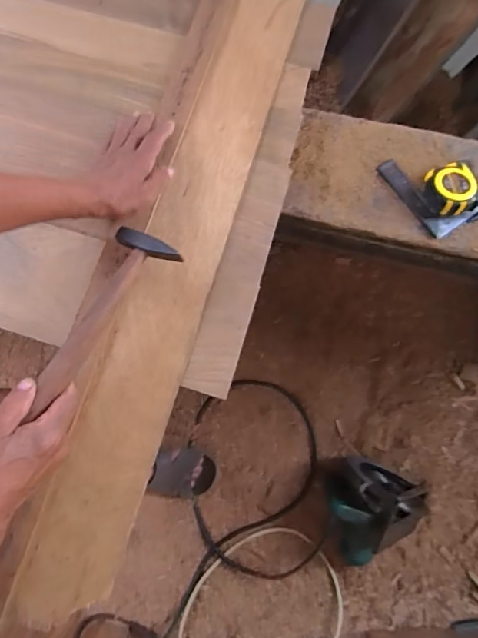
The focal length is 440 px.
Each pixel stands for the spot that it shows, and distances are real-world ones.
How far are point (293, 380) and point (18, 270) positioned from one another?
816 mm

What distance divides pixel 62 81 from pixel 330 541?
1.09 m

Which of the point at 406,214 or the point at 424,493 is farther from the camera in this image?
the point at 424,493

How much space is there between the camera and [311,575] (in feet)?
3.74

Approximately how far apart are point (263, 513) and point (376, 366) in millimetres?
465

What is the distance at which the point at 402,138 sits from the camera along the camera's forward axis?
637 mm

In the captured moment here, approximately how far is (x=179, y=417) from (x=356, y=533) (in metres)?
0.48

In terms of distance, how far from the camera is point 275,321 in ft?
4.04

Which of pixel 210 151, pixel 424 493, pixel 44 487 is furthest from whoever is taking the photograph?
pixel 424 493

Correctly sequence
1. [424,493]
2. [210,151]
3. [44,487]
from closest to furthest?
1. [44,487]
2. [210,151]
3. [424,493]

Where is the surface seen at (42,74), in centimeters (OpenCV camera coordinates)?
(-28.3, -35.2, 58.7)

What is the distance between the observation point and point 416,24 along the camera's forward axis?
890mm

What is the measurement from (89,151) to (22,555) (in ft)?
1.59

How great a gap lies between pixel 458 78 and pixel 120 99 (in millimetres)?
910

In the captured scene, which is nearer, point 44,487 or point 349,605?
point 44,487

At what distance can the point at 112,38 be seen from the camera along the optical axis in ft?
1.96

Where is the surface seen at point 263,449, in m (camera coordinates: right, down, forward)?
(0.058, 0.325, 1.185)

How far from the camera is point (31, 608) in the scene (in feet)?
1.59

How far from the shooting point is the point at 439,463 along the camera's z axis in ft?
3.94

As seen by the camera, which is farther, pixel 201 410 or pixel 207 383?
pixel 201 410

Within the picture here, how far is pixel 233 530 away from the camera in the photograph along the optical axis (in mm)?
1132

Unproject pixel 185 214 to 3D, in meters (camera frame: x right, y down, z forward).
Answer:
(-0.070, -0.138, 0.563)

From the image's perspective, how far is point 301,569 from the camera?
3.738 ft
